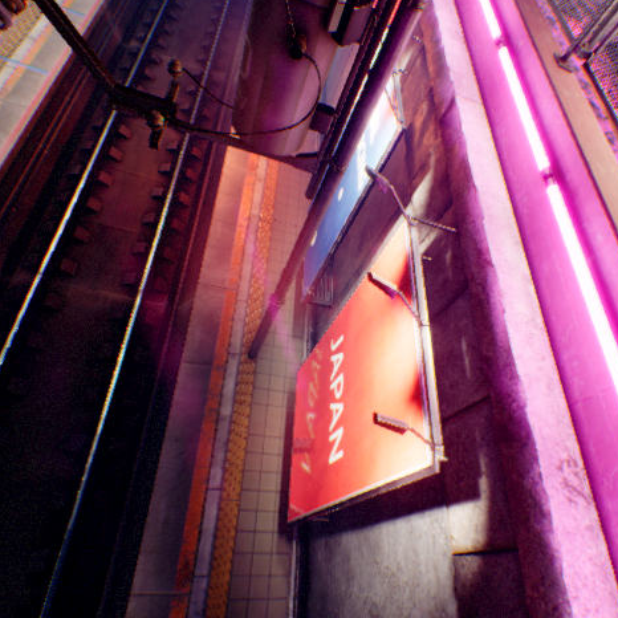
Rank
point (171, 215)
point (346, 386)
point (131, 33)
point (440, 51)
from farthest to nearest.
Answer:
point (131, 33), point (171, 215), point (440, 51), point (346, 386)

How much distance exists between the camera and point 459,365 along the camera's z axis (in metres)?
4.14

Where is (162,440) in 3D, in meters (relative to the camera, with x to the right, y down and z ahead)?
(-2.86, 2.64, 8.69)

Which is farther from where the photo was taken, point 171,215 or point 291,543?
point 171,215

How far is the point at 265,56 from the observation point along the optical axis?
3.79 meters

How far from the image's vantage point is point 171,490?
25.3ft

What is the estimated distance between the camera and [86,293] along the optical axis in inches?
412

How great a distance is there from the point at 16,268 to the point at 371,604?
405 inches

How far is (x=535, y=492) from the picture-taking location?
2720 mm

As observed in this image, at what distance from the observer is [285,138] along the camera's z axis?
442 cm

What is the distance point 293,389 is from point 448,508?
5754 mm

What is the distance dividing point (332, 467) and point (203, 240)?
317 inches

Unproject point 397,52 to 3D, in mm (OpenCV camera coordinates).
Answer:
(823, -2338, 3886)

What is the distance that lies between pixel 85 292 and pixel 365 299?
782cm

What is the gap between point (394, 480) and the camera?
147 inches

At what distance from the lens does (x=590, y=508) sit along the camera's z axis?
267cm

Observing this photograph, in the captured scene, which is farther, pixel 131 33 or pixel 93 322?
pixel 131 33

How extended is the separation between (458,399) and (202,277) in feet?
24.4

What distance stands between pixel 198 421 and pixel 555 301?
272 inches

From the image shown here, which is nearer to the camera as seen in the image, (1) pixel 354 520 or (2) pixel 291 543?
(1) pixel 354 520

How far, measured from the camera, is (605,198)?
10.9ft

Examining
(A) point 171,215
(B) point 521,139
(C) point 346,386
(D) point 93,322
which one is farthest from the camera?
(A) point 171,215

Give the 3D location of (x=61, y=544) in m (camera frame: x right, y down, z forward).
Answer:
(-4.30, 4.15, 7.80)
